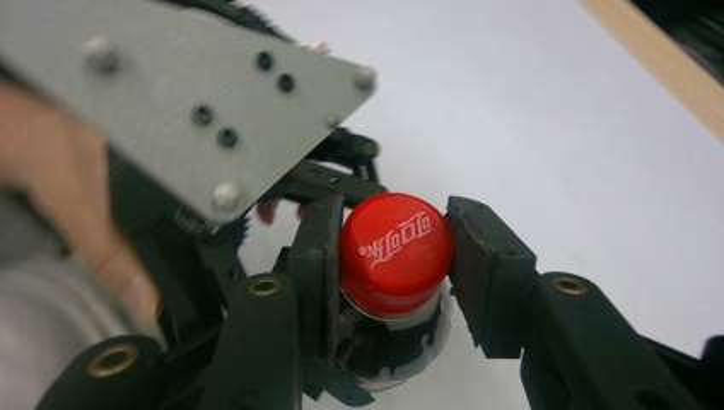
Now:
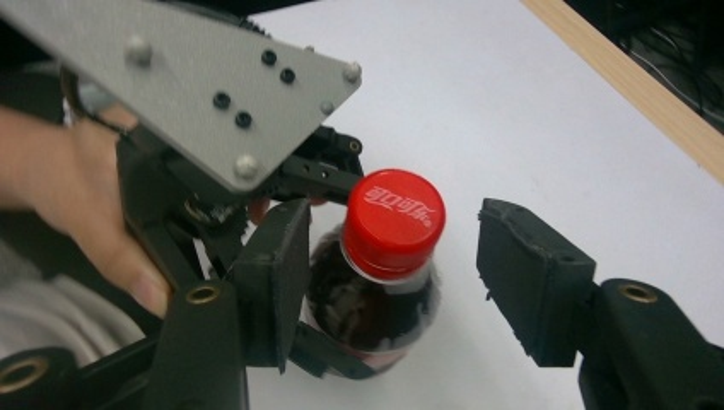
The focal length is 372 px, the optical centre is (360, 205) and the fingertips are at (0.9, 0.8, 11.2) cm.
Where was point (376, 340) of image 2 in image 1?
[376, 369]
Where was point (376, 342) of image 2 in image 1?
[376, 370]
